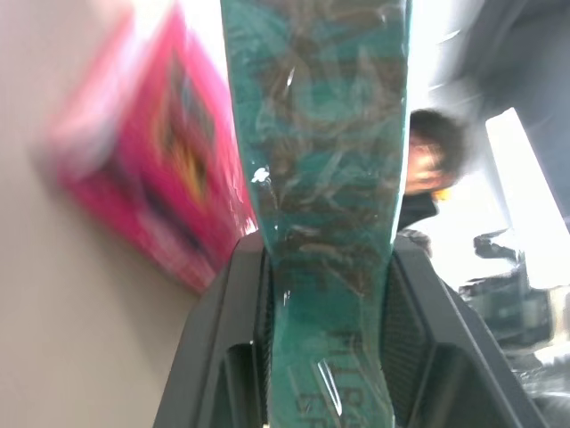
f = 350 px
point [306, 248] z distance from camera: 74 millimeters.
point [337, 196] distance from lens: 69 millimeters.
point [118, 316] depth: 132 millimeters.
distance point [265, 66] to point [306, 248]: 37 millimeters.
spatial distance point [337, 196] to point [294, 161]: 11 millimeters.
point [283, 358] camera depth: 84 millimeters.
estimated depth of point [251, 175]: 70 millimeters.
